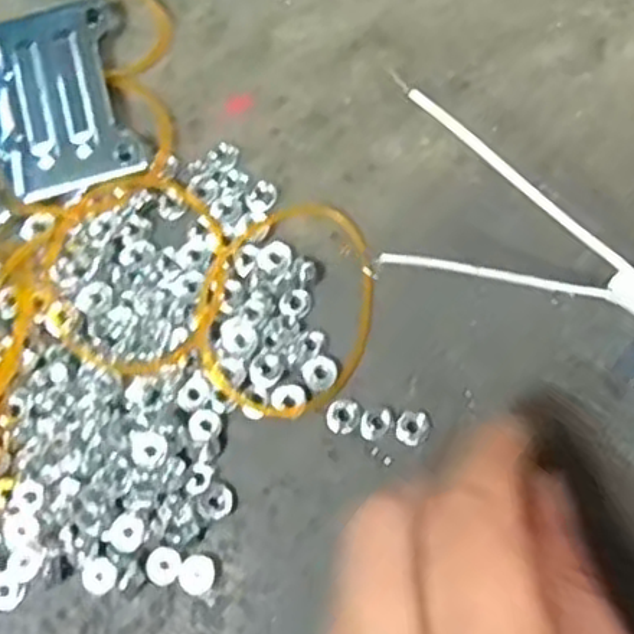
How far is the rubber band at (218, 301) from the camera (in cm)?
24.2
